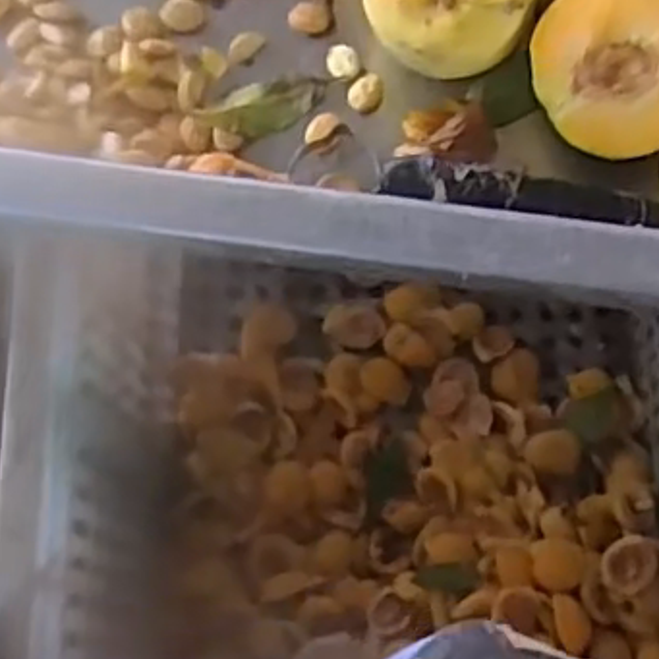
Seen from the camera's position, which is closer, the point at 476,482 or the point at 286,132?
the point at 286,132

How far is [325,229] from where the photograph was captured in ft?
1.066

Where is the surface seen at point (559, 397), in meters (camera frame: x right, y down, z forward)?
(0.161, 0.047, 0.754)

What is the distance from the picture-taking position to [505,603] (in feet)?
2.110

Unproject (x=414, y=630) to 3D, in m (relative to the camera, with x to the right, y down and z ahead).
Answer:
(0.051, 0.181, 0.651)

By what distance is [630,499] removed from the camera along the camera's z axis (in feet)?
2.233

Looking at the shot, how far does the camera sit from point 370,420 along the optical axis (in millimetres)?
757

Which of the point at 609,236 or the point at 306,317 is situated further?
the point at 306,317

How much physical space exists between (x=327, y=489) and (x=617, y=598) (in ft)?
0.660

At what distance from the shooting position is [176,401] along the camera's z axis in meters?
0.766

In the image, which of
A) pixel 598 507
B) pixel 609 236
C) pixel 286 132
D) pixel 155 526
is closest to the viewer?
pixel 609 236

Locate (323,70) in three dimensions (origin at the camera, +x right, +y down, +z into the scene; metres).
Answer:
(-0.002, -0.095, 0.402)

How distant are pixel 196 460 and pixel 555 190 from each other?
1.479 feet

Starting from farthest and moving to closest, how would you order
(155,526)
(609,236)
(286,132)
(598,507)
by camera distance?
1. (155,526)
2. (598,507)
3. (286,132)
4. (609,236)

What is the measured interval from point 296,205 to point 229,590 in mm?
434

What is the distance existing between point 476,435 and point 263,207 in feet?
1.454

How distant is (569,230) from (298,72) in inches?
5.26

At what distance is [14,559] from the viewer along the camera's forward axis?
0.485m

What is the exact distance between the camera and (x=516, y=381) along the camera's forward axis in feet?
2.461

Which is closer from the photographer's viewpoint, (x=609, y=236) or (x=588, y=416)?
(x=609, y=236)

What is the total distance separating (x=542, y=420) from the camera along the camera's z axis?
2.401 ft

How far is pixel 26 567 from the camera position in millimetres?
487

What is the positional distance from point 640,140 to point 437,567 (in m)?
0.380
